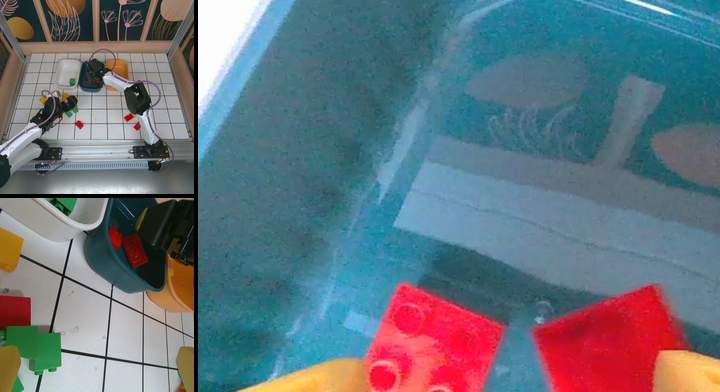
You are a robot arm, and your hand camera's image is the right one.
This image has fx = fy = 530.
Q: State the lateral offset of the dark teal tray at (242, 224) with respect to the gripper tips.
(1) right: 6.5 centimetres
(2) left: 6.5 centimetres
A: (2) left: 6.5 centimetres
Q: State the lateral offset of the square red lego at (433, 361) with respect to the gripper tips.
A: Left: 1.9 centimetres
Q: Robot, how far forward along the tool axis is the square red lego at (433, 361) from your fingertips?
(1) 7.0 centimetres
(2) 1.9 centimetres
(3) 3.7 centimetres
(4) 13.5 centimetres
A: (3) 3.7 centimetres
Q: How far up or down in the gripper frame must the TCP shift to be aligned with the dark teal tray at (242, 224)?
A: Up: 0.6 centimetres
